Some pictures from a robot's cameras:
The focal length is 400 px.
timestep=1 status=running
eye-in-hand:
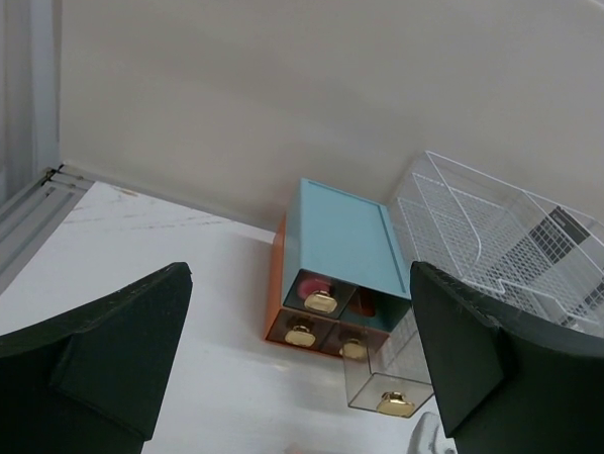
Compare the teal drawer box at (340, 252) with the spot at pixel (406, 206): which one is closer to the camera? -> the teal drawer box at (340, 252)
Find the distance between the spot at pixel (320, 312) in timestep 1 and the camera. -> 0.508 meters
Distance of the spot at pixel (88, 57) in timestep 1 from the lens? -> 0.617 meters
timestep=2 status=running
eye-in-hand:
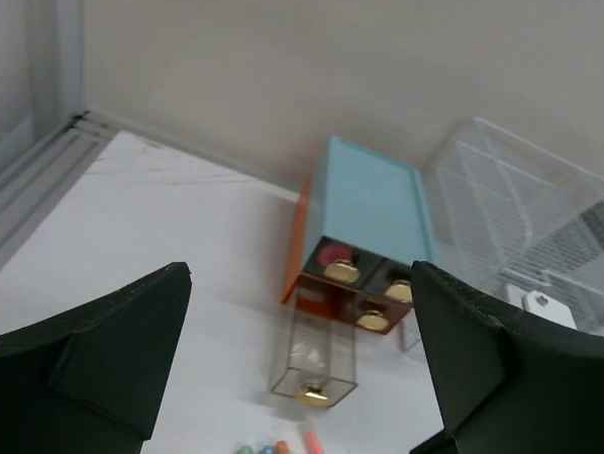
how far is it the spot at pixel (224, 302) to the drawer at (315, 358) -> 0.136 meters
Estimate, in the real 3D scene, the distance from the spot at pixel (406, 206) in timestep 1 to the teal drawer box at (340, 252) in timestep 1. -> 0.245 meters
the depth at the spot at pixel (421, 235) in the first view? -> 0.654 meters
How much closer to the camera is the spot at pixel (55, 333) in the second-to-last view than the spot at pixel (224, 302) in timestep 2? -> 0.424 meters
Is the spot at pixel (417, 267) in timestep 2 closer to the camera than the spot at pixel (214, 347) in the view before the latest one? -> yep
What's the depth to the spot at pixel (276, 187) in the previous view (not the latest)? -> 0.747 meters
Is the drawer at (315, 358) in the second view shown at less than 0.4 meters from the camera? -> nope
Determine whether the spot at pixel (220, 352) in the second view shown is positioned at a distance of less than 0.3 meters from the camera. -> nope
